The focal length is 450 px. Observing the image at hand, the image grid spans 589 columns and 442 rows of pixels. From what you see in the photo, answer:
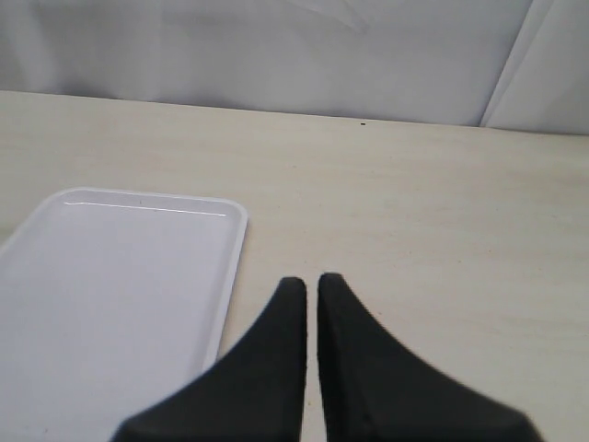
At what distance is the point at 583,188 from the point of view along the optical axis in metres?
0.549

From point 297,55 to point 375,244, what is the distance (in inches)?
12.48

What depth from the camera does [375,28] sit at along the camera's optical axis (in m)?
0.594

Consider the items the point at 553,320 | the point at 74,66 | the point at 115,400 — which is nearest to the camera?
the point at 115,400

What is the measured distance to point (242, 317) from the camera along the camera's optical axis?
35.6 centimetres

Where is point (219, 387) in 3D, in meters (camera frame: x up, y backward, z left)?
(-0.026, -0.065, 0.011)

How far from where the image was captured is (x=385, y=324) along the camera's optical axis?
35.9 centimetres

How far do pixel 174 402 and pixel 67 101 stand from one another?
700 millimetres

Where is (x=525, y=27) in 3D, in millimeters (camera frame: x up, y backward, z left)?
(219, -570, -290)

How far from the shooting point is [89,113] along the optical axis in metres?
0.636

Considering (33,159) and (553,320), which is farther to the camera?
(33,159)

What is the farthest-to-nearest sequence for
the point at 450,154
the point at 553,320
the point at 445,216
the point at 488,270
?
the point at 450,154, the point at 445,216, the point at 488,270, the point at 553,320

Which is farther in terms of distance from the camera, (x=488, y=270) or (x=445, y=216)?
(x=445, y=216)

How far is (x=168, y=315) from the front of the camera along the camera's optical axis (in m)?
0.355

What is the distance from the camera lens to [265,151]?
57.8 centimetres

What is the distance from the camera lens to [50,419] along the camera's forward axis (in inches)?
11.25

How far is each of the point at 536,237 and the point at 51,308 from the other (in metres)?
0.450

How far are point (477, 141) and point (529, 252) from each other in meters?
0.236

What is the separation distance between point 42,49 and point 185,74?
0.208 metres

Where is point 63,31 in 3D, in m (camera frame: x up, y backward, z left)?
(0.240, -0.643, 0.322)

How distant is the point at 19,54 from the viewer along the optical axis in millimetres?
670

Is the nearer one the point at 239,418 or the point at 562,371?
the point at 239,418

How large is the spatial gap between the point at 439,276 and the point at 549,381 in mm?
114
